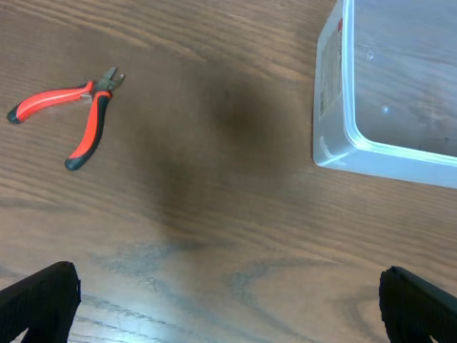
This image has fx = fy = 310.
**Say right or left: which way should the red pliers near (98, 90) move to be centred horizontally in this photo?**
right

**Looking at the picture, would you say the container near (424, 109) is left or right of the red pliers near (98, 90)?**
right

